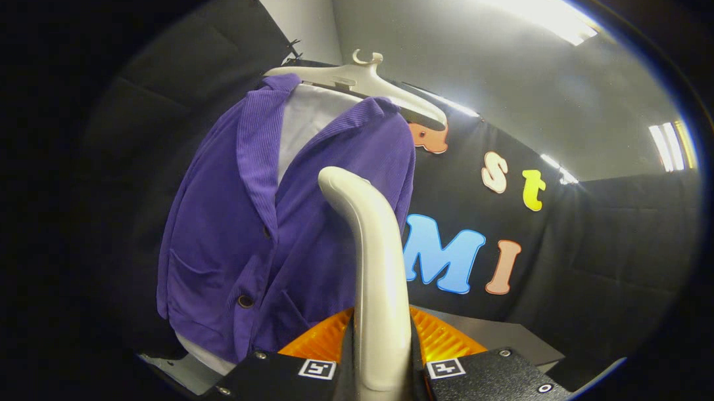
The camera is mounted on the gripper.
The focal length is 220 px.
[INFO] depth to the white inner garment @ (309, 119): 32.1 cm
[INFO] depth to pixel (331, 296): 26.5 cm
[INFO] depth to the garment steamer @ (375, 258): 12.6 cm
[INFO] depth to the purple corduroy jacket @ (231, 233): 26.1 cm
